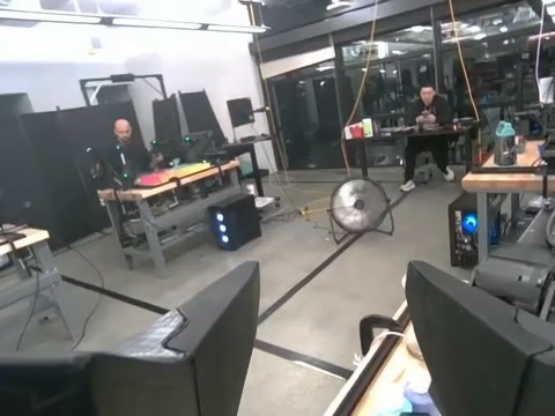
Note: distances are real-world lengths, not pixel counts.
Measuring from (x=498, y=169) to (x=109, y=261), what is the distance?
3.970m

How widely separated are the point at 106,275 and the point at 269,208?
78.77 inches

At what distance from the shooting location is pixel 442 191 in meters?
4.588

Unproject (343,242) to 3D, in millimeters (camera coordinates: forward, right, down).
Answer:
(3648, 657, 335)

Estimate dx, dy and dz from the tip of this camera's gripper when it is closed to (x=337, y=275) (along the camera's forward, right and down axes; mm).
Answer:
(2920, 471, 532)

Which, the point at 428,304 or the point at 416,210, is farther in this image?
the point at 416,210

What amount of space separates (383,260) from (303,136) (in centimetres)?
290.1

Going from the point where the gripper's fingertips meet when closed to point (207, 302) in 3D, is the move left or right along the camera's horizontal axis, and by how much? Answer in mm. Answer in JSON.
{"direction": "left", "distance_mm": 32}

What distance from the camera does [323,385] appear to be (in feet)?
6.264

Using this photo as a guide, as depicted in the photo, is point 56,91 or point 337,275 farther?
point 56,91

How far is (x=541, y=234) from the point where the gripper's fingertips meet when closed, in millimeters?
426

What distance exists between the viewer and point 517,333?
0.202 feet

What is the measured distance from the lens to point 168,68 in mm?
5197

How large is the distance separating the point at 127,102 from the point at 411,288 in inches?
208.55

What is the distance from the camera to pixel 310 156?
5.605 meters

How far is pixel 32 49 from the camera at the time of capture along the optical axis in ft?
14.558

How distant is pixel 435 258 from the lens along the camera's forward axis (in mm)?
2985

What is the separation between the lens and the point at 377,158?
5059 millimetres

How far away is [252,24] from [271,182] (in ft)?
7.494

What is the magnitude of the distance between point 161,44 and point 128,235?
8.947ft

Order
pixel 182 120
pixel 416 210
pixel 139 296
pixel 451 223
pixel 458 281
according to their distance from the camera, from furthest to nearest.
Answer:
1. pixel 182 120
2. pixel 416 210
3. pixel 139 296
4. pixel 451 223
5. pixel 458 281

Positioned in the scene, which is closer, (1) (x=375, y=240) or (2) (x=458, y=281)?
(2) (x=458, y=281)

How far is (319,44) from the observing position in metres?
5.322

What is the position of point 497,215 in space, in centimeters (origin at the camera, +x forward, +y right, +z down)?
(252.3, 155.5, 5.3)

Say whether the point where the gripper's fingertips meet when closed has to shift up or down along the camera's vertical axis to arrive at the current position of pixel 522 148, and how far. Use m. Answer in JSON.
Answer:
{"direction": "up", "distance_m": 0.395}

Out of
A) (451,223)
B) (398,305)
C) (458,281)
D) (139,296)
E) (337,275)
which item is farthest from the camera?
(139,296)

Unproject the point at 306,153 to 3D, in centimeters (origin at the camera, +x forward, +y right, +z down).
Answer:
(559.6, 44.9, -81.9)
